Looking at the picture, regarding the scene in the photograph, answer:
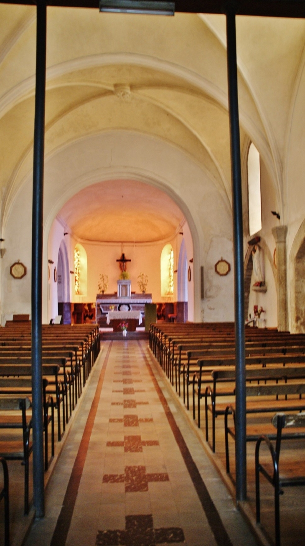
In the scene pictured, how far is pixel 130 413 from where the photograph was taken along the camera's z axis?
5.93m

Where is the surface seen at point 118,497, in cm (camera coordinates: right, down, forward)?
(-27, 178, 342)

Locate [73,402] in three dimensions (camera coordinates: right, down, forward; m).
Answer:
(-1.13, 1.84, 6.14)

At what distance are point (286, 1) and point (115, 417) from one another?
4.92 m

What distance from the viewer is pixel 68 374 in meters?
5.62

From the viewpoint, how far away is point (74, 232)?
72.2ft

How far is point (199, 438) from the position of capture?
15.6ft

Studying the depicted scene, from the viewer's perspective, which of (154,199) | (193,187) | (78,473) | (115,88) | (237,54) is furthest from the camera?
(154,199)

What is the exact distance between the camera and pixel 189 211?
1487 cm

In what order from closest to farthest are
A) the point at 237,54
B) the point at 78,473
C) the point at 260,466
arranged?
the point at 260,466 < the point at 78,473 < the point at 237,54

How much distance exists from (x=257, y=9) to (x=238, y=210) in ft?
4.95

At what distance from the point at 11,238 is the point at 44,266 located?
4.70 ft

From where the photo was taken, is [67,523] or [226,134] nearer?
[67,523]

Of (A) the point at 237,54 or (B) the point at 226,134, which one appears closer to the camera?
(A) the point at 237,54

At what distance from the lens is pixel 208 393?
5.30 meters

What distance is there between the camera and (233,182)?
3.37 m

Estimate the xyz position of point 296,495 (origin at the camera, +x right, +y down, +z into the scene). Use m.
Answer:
(1.13, 1.74, 3.37)

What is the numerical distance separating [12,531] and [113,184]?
15.7 m

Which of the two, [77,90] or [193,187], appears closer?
[77,90]

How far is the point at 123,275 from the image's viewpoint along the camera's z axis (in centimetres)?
2270

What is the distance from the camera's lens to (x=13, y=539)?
2688 millimetres

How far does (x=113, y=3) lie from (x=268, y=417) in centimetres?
392

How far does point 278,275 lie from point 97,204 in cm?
1142
